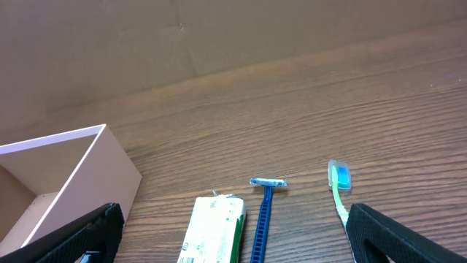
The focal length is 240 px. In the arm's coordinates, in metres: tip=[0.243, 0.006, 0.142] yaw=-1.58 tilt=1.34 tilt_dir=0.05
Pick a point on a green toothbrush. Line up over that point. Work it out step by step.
Green toothbrush: at (338, 185)
Going straight down, the gripper lands: below the picture
Offset right in the picture ≈ 0.090 m
Offset up in the picture ≈ 0.119 m
Picture right, in the arm's axes = (cos(yaw), sin(yaw)) = (cos(-1.58), sin(-1.58)) = (-0.009, -1.000)
Picture up, in the arm's axes = (-sin(yaw), cos(yaw)) = (1.000, -0.009)
Move = offset right × picture right + offset up × picture up = 0.090 × (-0.009, -1.000) + 0.119 × (1.000, -0.009) = (0.118, -0.091) m
New position = tip + move = (0.243, 0.006) + (0.118, -0.091) = (0.361, -0.085) m
Distance to move = √(0.118² + (-0.091)²) = 0.149 m
Lined up already (within 0.02 m)? 0.149 ≥ 0.02, so no
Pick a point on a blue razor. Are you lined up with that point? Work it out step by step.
Blue razor: at (264, 212)
Going straight down, the gripper lands: below the picture
Offset right in the picture ≈ 0.004 m
Offset up in the picture ≈ 0.096 m
Picture right, in the arm's axes = (cos(yaw), sin(yaw)) = (cos(-1.58), sin(-1.58)) = (-0.009, -1.000)
Picture up, in the arm's axes = (-sin(yaw), cos(yaw)) = (1.000, -0.009)
Move = offset right × picture right + offset up × picture up = 0.004 × (-0.009, -1.000) + 0.096 × (1.000, -0.009) = (0.096, -0.005) m
New position = tip + move = (0.243, 0.006) + (0.096, -0.005) = (0.339, 0.001) m
Distance to move = √(0.096² + (-0.005)²) = 0.096 m
Lined up (within 0.02 m)? 0.096 ≥ 0.02, so no
